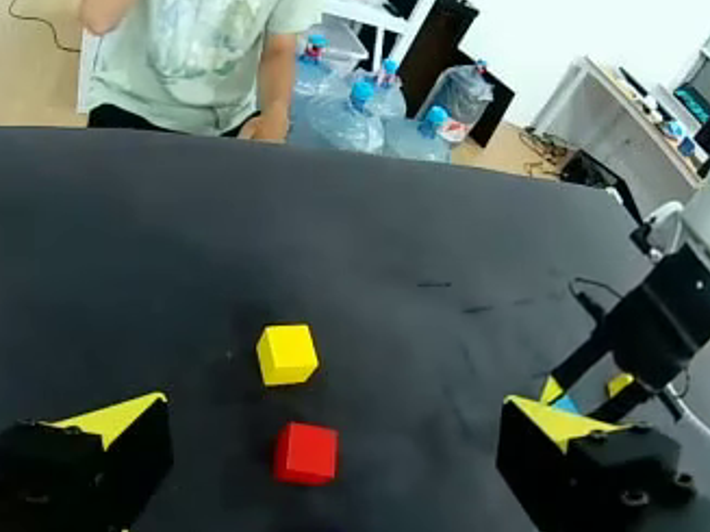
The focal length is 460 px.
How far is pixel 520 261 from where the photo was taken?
527mm

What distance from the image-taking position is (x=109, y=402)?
0.24m

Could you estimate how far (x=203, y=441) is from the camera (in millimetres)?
255

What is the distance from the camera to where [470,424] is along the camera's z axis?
1.147 feet

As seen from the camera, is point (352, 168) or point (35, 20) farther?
point (35, 20)

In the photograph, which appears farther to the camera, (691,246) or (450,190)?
(450,190)

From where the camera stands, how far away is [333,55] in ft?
4.99

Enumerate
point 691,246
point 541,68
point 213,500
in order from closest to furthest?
point 213,500, point 691,246, point 541,68

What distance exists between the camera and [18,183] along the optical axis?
29.4 cm

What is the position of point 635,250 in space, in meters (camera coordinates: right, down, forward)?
(0.527, -0.020, 0.743)

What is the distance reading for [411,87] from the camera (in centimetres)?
194.6

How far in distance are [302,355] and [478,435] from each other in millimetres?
166

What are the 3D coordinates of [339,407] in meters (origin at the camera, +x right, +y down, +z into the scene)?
(-0.010, 0.100, 0.312)

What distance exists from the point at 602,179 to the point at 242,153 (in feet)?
9.24

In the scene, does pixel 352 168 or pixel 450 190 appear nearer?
pixel 352 168

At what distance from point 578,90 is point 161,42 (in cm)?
298.0

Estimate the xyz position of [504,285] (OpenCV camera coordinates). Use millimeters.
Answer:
(164, 23, 483)

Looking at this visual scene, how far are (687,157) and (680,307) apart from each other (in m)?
2.62

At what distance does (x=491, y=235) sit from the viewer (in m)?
0.54

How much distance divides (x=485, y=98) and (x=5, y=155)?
2093 mm

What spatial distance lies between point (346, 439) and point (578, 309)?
14.55 inches

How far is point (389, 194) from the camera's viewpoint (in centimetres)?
49.6

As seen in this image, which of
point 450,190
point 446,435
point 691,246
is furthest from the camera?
point 450,190
